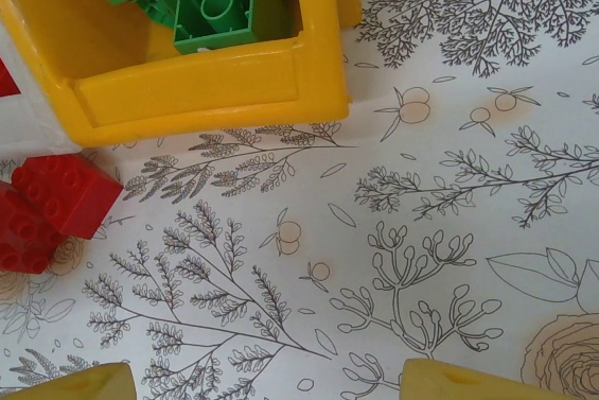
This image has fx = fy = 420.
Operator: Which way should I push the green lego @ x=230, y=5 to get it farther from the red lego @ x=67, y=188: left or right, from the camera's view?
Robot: Right
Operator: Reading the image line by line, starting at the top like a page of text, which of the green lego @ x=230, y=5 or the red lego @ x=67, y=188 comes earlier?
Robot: The green lego
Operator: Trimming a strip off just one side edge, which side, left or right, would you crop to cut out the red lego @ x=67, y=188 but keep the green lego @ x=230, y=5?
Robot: Left
